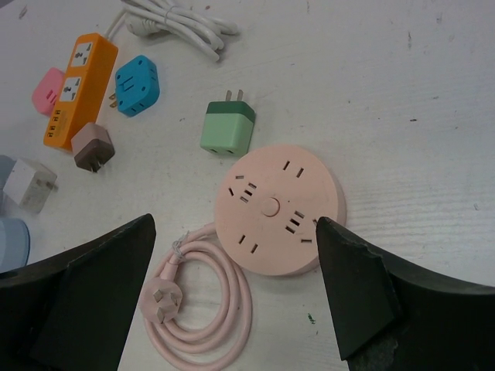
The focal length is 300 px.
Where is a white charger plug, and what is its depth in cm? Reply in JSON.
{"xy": [29, 185], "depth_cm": 38.7}
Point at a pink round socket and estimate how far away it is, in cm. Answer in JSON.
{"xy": [275, 192], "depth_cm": 22.9}
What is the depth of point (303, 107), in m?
0.268
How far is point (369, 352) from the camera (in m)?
0.086
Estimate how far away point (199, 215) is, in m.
0.290
